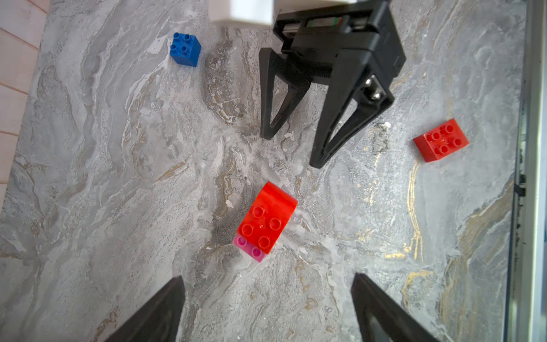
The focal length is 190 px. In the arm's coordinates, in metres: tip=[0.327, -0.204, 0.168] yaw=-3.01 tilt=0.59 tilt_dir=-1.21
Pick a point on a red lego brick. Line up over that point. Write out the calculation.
Red lego brick: at (445, 139)
Where the gripper would land: (286, 230)
Gap right in the image ≈ 0.182 m
Gap up in the image ≈ 0.101 m
Image right, in the arm's axes = (cos(yaw), sin(yaw)) = (cos(-3.01), sin(-3.01)) = (-0.991, -0.131)
Image up, in the arm's axes = (-sin(yaw), cos(yaw)) = (0.131, -0.991)
Move = gap right × image right + gap up × image up = 0.182 × (-0.991, -0.131) + 0.101 × (0.131, -0.991) = (-0.167, -0.124) m
Target = tip + move = (0.327, -0.204) + (-0.167, -0.124) = (0.160, -0.328) m
Length of the move = √((-0.167)² + (-0.124)²) = 0.208 m
Already lined up (within 0.02 m)? 0.208 ≥ 0.02, so no
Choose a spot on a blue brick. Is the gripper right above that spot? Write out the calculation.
Blue brick: at (185, 48)
Where the gripper would land: (286, 230)
Gap right in the image ≈ -0.135 m
Gap up in the image ≈ 0.234 m
Image right, in the arm's axes = (cos(yaw), sin(yaw)) = (cos(-3.01), sin(-3.01)) = (-0.991, -0.131)
Image up, in the arm's axes = (-sin(yaw), cos(yaw)) = (0.131, -0.991)
Move = gap right × image right + gap up × image up = -0.135 × (-0.991, -0.131) + 0.234 × (0.131, -0.991) = (0.164, -0.214) m
Target = tip + move = (0.327, -0.204) + (0.164, -0.214) = (0.491, -0.418) m
Length of the move = √(0.164² + (-0.214)²) = 0.270 m
Lined up (within 0.02 m)? 0.270 ≥ 0.02, so no
